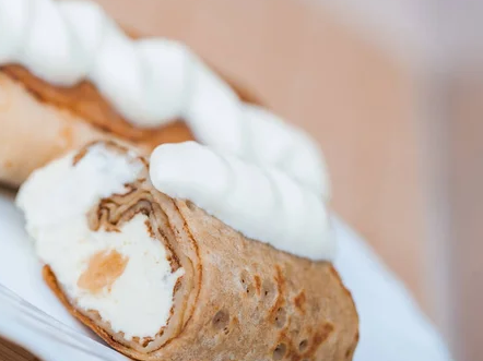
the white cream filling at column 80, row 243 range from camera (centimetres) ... 29.3
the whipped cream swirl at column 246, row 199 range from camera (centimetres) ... 29.0
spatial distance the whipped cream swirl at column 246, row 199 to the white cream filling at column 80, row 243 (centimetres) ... 4.2
